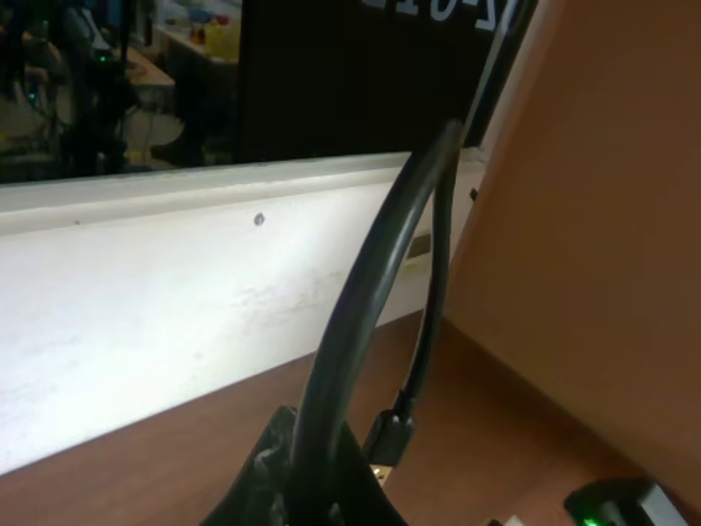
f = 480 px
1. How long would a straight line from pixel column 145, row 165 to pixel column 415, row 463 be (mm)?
It's about 620 mm.
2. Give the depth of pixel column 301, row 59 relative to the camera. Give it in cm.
The camera is 63.9 cm from pixel column 301, row 59.
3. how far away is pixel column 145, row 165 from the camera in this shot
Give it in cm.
Roughly 56.8 cm.
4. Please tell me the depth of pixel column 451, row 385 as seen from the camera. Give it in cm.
The camera is 98.4 cm from pixel column 451, row 385.
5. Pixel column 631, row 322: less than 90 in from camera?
yes
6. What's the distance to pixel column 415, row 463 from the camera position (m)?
Somewhere near 0.792 m.
